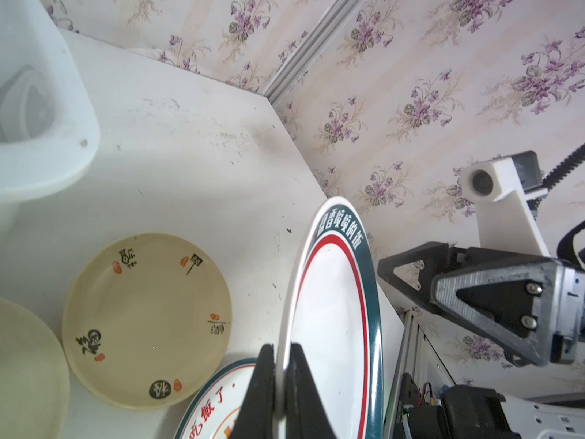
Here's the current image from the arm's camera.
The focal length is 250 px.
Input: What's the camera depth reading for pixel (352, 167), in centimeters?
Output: 73.0
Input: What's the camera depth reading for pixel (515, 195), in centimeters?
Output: 20.5
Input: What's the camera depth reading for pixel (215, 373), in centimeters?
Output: 24.0
